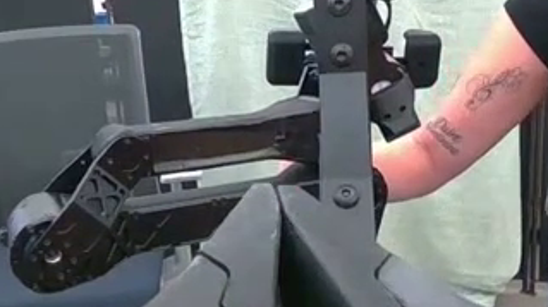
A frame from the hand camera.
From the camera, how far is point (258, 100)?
I'd say 2.22 m.

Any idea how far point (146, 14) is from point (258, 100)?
Best guess: 0.62 m.

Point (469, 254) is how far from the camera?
Its depth is about 2.20 m.

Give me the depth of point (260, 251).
It's about 0.08 m away.

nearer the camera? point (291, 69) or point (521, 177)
Point (291, 69), I think.

